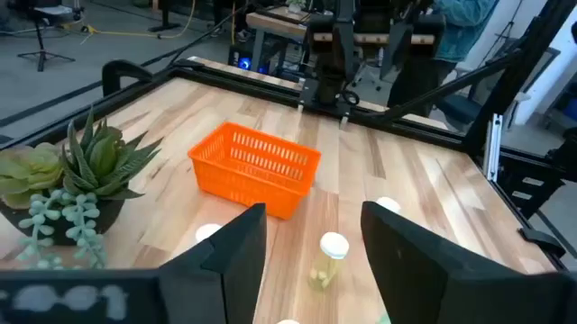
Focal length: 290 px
Rotate this picture by 180°. Which side is the potted succulent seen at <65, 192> on relative to the white cap seen at <334, 241>, right or left?
right
Which of the two gets the larger horizontal pixel coordinate, the potted succulent or the white cap seen at <334, 241>?
the white cap
Measuring in pixels up from the bottom edge of the photo, is the potted succulent at a lesser height than the white cap seen at <334, 241>?
no
If this picture were projected onto a translucent screen, which side would the plant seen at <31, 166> be on for someone watching from behind it: left or right?
right
Suppose the image is mirrored so that its left and right trade places. Is the plant then on the right or left side?
right
